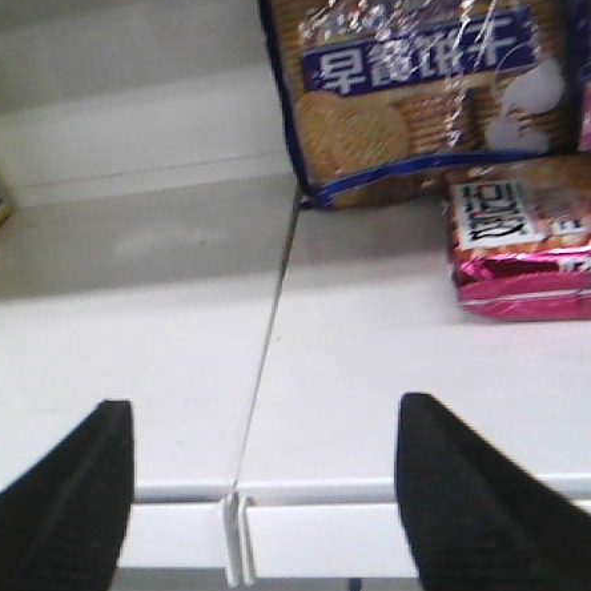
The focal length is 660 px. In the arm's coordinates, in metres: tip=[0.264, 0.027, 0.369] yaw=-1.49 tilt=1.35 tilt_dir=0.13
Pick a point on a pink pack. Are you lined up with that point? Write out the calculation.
Pink pack: pixel (567, 242)
Where the gripper would land if lowered straight down: below the picture
Gap right in the picture ≈ 0.118 m
Gap up in the picture ≈ 0.158 m
Picture right, in the arm's axes = (cos(yaw), sin(yaw)) = (cos(-1.49), sin(-1.49)) = (0.081, -0.997)
Picture up, in the arm's axes = (-sin(yaw), cos(yaw)) = (0.997, 0.081)
Move = gap right × picture right + gap up × picture up = 0.118 × (0.081, -0.997) + 0.158 × (0.997, 0.081) = (0.167, -0.105) m
Target = tip + move = (0.264, 0.027) + (0.167, -0.105) = (0.431, -0.078) m
Distance to move = √(0.167² + (-0.105)²) = 0.197 m
Lined up (within 0.02 m)? 0.197 ≥ 0.02, so no
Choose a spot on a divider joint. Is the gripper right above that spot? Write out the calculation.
Divider joint: pixel (241, 534)
Where the gripper would land if lowered straight down: below the picture
Gap right in the picture ≈ -0.034 m
Gap up in the picture ≈ 0.074 m
Picture right, in the arm's axes = (cos(yaw), sin(yaw)) = (cos(-1.49), sin(-1.49)) = (0.081, -0.997)
Picture up, in the arm's axes = (-sin(yaw), cos(yaw)) = (0.997, 0.081)
Move = gap right × picture right + gap up × picture up = -0.034 × (0.081, -0.997) + 0.074 × (0.997, 0.081) = (0.071, 0.040) m
Target = tip + move = (0.264, 0.027) + (0.071, 0.040) = (0.335, 0.067) m
Distance to move = √(0.071² + 0.040²) = 0.081 m
Lined up (within 0.02 m)? 0.081 ≥ 0.02, so no
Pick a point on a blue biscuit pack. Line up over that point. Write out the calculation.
Blue biscuit pack: pixel (427, 91)
Where the gripper would land if lowered straight down: below the picture
Gap right in the picture ≈ 0.096 m
Gap up in the picture ≈ 0.321 m
Picture right, in the arm's axes = (cos(yaw), sin(yaw)) = (cos(-1.49), sin(-1.49)) = (0.081, -0.997)
Picture up, in the arm's axes = (-sin(yaw), cos(yaw)) = (0.997, 0.081)
Move = gap right × picture right + gap up × picture up = 0.096 × (0.081, -0.997) + 0.321 × (0.997, 0.081) = (0.328, -0.070) m
Target = tip + move = (0.264, 0.027) + (0.328, -0.070) = (0.592, -0.043) m
Distance to move = √(0.328² + (-0.070)²) = 0.335 m
Lined up already (within 0.02 m)? 0.335 ≥ 0.02, so no
